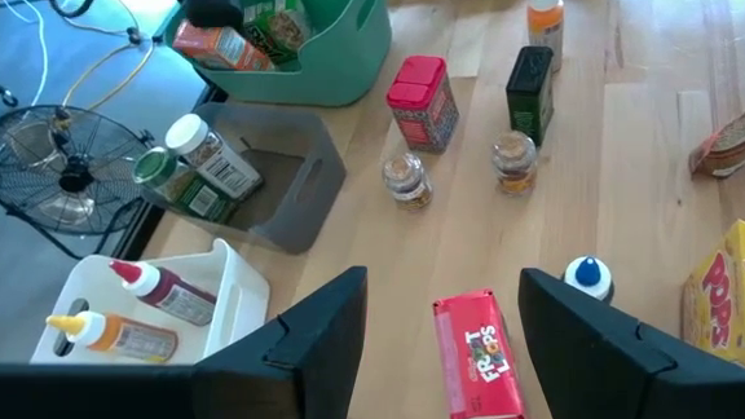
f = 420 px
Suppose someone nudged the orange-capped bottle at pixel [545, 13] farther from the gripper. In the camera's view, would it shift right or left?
right
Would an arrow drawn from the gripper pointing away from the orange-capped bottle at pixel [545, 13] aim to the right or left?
left
